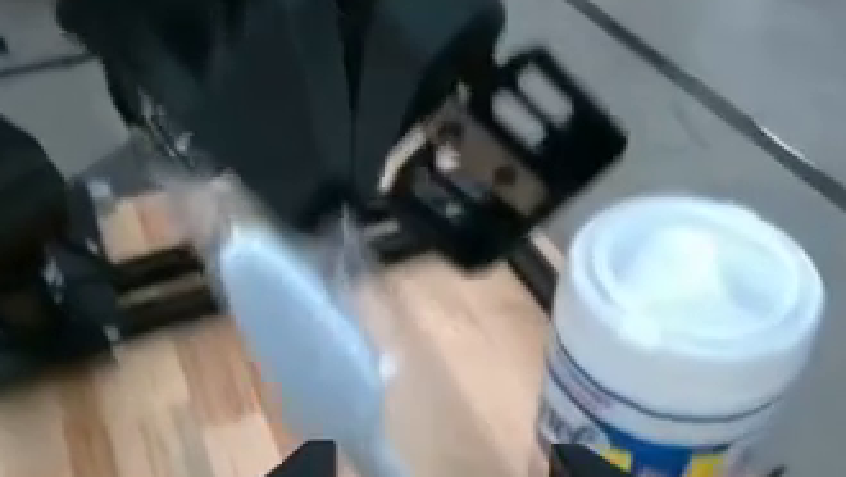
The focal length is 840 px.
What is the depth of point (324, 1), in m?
0.132
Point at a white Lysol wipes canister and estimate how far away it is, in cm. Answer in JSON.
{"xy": [690, 291], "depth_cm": 33.8}
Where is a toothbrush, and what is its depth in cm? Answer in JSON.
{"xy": [308, 347], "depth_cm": 12.4}
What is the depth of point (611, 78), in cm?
260.5
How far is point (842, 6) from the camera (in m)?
2.877
